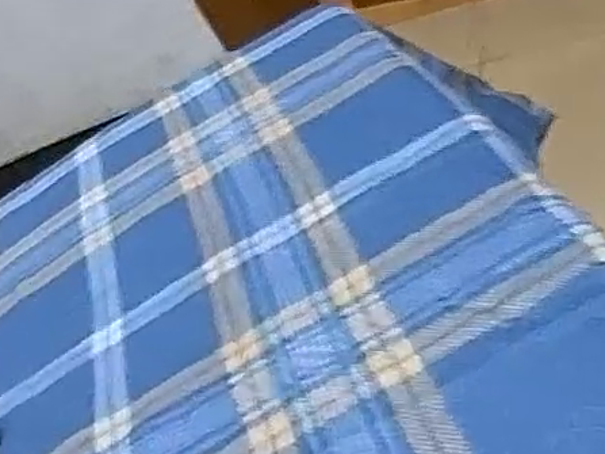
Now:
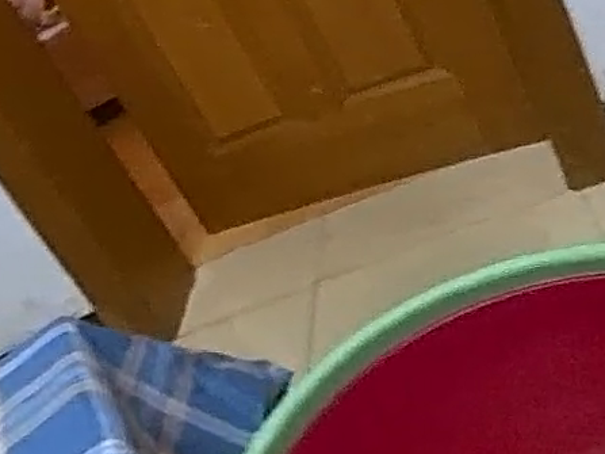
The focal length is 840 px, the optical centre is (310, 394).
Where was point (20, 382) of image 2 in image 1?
[289, 64]
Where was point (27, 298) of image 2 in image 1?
[161, 53]
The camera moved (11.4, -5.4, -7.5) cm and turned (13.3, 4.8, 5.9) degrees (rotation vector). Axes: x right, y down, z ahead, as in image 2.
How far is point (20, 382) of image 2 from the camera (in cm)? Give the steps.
In image 1: (289, 64)
Lens distortion: too large to triangulate
Depth: about 46.2 cm
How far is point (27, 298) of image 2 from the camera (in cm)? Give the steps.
In image 1: (161, 53)
Lens distortion: too large to triangulate
Depth: about 155.9 cm
